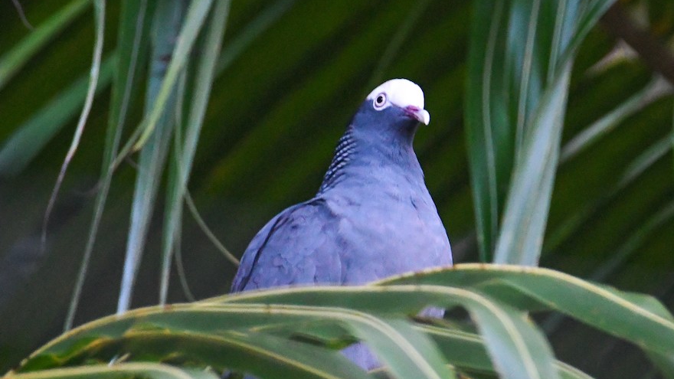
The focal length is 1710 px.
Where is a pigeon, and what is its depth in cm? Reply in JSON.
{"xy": [357, 210], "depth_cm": 118.9}
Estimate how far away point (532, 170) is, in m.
0.975
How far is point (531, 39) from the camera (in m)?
1.095
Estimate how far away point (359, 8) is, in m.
1.215
